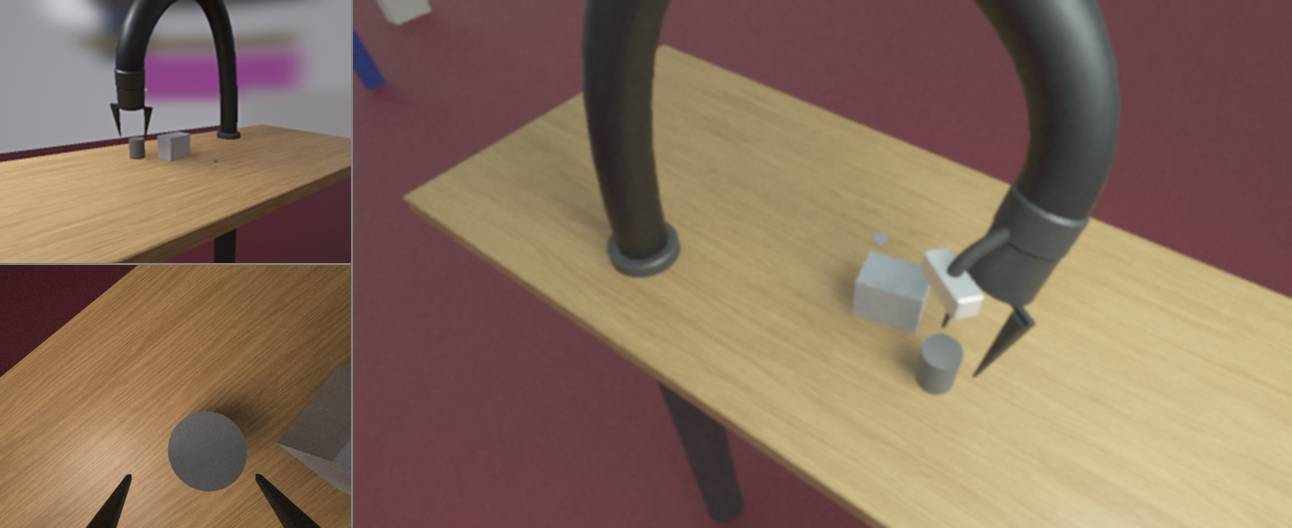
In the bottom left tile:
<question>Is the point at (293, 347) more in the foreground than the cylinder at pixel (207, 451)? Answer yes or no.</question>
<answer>No.</answer>
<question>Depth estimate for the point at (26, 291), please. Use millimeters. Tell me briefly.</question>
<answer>Relative to the camera, the point at (26, 291) sits at a depth of 1295mm.</answer>
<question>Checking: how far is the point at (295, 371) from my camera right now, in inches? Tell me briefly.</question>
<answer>The point at (295, 371) sits 6.1in from the camera.</answer>
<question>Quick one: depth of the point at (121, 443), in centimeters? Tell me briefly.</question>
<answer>The range from the camera to the point at (121, 443) is 16.4cm.</answer>
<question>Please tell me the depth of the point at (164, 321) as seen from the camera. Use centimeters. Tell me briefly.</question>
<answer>The distance from the camera to the point at (164, 321) is 17.1cm.</answer>
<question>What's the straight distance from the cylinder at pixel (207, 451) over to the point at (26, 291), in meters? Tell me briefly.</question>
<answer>The straight-line distance between the cylinder at pixel (207, 451) and the point at (26, 291) is 1.752m.</answer>
